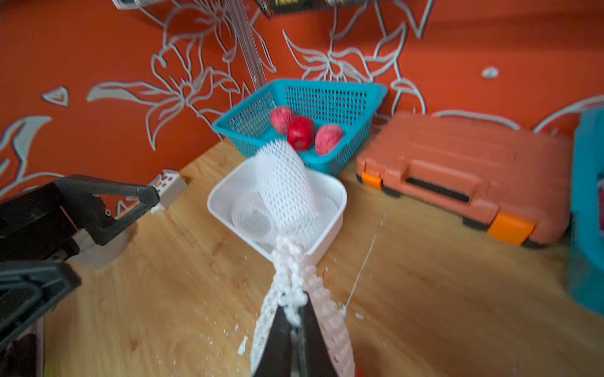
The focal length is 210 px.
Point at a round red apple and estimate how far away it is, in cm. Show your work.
Location: (330, 134)
Endpoints: (316, 151), (337, 125)
Size in the image = √((337 - 316)² + (151 - 125)²) = 33 px
Physical size ≈ 6.9 cm
Depth = focal length · physical size / size in the image = 210 · 6.9 / 33 = 43.9 cm
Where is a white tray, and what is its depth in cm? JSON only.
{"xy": [237, 183], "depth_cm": 44.9}
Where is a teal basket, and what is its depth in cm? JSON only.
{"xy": [344, 104], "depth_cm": 53.7}
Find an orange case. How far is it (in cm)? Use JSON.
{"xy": [491, 172], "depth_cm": 30.8}
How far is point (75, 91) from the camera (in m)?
0.461
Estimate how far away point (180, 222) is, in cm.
47.4
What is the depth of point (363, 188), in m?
0.420
